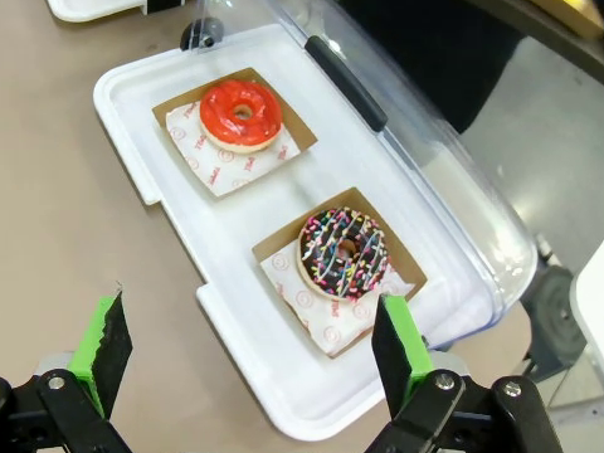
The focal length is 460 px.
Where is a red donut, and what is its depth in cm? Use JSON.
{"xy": [242, 113], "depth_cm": 50.6}
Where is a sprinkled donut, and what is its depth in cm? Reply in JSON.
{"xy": [342, 261], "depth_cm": 42.7}
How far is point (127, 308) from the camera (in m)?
0.411
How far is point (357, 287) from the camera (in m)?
0.421
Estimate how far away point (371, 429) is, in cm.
38.3
